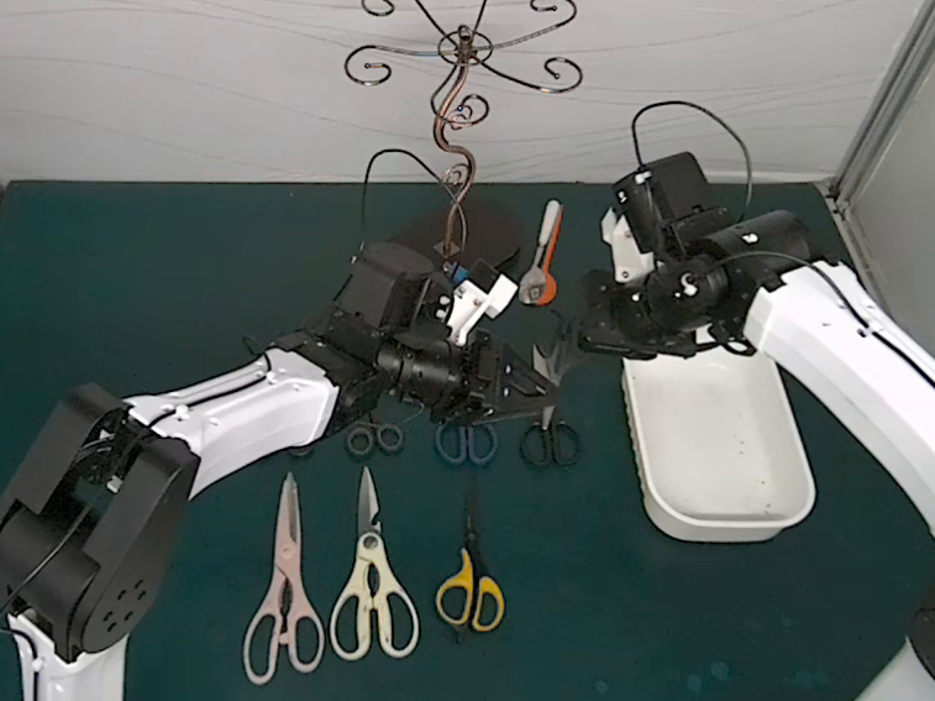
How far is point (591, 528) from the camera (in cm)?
92.6
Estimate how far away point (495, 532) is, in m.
0.948
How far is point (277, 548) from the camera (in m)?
0.912
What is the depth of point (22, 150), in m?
1.207
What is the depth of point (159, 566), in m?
0.522
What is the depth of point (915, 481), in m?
0.500
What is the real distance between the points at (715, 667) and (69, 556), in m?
0.628
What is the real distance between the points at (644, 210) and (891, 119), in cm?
66.9
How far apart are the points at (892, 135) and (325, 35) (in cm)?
74.2
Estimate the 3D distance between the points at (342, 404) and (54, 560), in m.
0.253
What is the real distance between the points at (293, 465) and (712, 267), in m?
0.549
